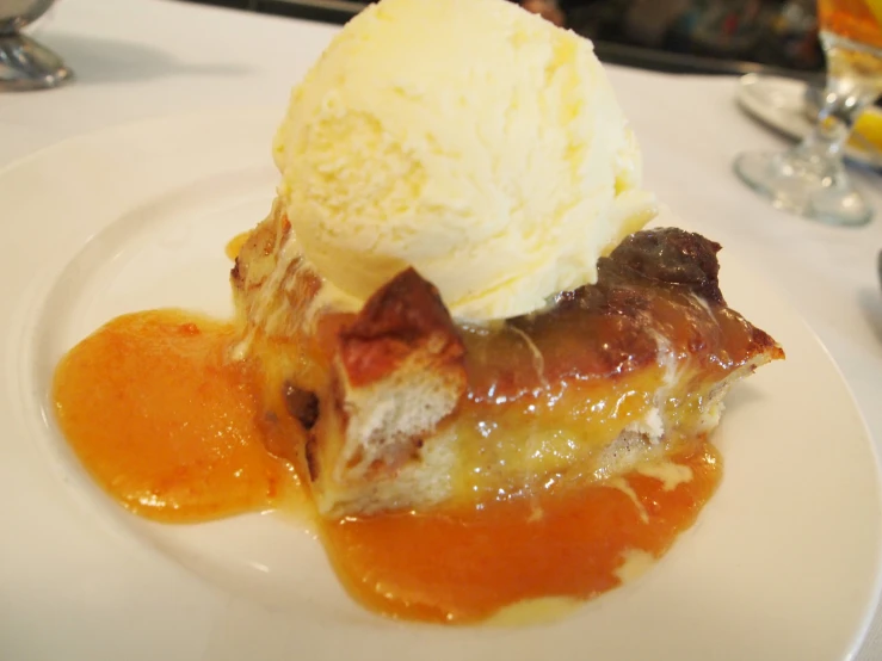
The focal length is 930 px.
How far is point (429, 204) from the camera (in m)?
0.16
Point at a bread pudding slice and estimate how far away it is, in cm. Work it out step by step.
Position in the image: (491, 380)
Opposite edges: (266, 384), (782, 356)
Span in the image = sqrt((782 - 266)^2 + (384 - 356)^2) = 517 px
Actual span: about 9.5 cm
Depth = focal length * actual span / span in the image = 930 * 9.5 / 517 = 17.1 cm
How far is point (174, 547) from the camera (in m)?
0.15
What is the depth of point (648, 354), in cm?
17.4
